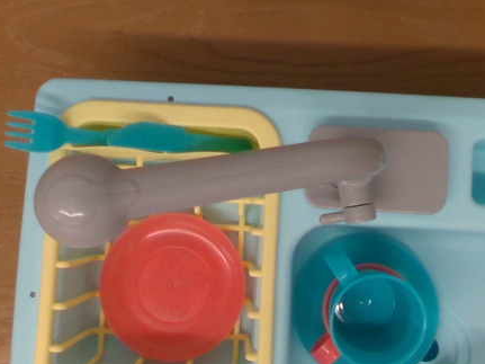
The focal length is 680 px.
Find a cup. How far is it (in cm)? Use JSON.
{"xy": [375, 313], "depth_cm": 45.1}
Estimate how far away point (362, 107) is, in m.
0.43
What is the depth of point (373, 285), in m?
0.45
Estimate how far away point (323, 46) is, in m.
0.53
